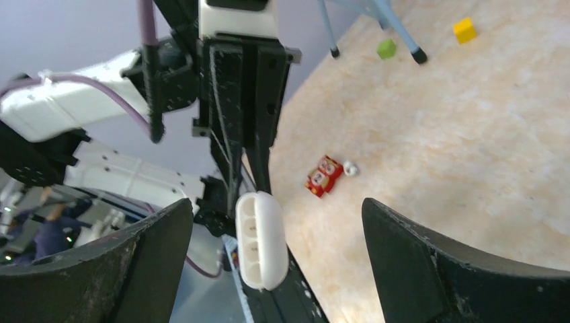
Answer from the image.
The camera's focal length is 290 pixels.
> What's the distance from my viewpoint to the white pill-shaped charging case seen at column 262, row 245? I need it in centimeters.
The depth of the white pill-shaped charging case seen at column 262, row 245 is 19.3 centimeters.
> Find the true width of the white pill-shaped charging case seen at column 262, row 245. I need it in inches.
Side to side, the width of the white pill-shaped charging case seen at column 262, row 245 is about 1.3 inches.
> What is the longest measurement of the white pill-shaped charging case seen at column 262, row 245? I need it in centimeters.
Physically, the white pill-shaped charging case seen at column 262, row 245 is about 6.6 centimeters in length.
